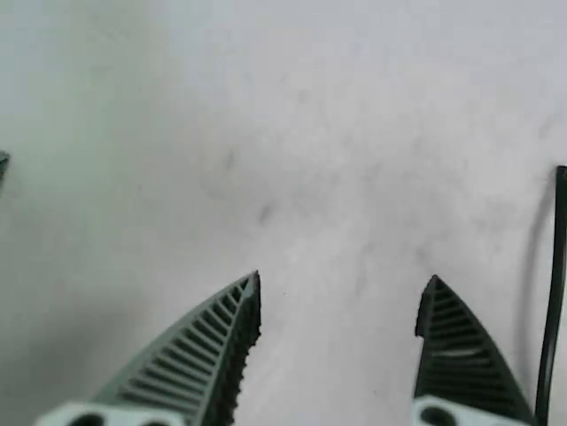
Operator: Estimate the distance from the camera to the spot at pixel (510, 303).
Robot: 0.164 m.
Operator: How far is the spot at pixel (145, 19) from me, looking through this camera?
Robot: 0.173 m.
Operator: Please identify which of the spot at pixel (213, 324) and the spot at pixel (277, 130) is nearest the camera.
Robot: The spot at pixel (213, 324).
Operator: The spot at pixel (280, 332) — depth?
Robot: 0.164 m.
